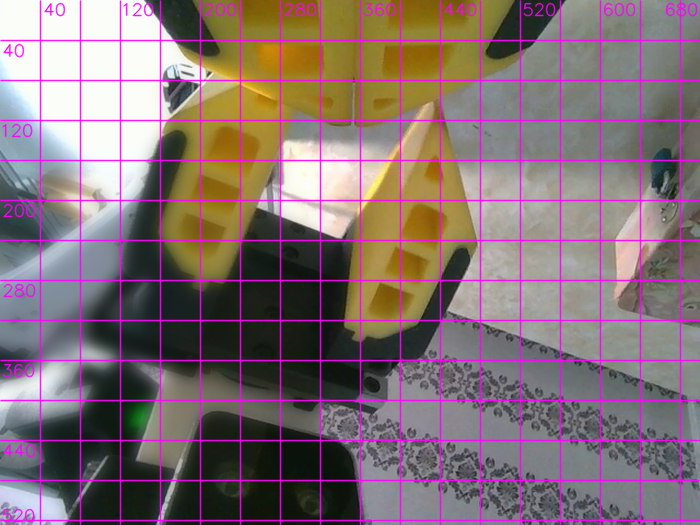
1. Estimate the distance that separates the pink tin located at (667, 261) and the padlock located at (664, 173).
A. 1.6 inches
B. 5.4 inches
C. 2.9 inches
C
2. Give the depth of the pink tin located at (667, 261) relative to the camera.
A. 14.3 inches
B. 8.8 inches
A
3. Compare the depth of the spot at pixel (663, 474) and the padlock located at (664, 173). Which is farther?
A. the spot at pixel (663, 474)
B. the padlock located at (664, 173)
A
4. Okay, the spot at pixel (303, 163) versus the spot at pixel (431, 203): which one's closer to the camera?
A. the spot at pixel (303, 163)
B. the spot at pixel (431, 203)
B
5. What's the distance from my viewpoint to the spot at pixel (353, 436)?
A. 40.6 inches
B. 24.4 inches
B
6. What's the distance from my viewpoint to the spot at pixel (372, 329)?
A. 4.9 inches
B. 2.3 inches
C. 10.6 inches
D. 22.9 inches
A
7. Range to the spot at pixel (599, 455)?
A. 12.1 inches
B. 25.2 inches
B
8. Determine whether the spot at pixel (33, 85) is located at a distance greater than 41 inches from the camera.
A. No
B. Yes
A
